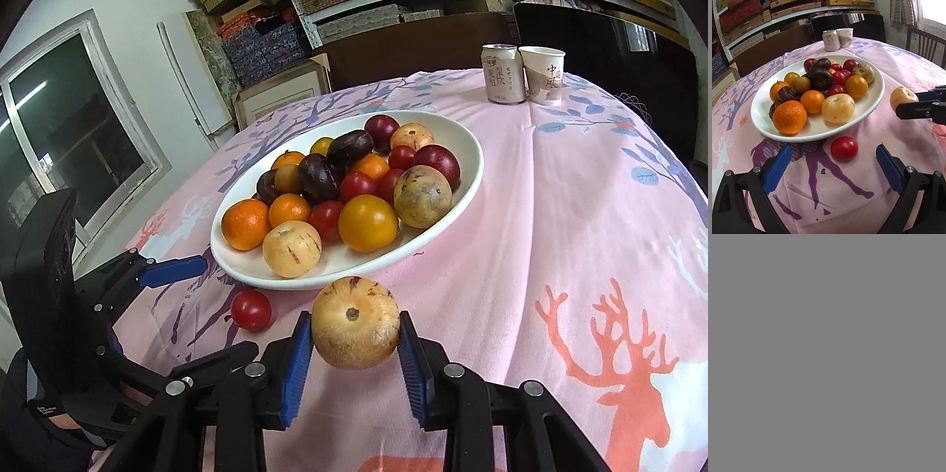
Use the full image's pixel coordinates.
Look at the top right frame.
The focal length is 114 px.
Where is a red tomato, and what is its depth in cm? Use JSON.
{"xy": [844, 148], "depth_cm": 11.6}
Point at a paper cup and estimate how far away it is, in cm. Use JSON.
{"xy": [846, 37], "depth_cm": 38.7}
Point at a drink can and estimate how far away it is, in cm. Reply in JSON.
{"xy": [831, 40], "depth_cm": 38.0}
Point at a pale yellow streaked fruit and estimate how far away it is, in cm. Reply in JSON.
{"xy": [901, 99], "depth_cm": 11.3}
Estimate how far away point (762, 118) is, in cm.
17.0
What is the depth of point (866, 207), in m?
0.086
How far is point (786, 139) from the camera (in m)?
0.118
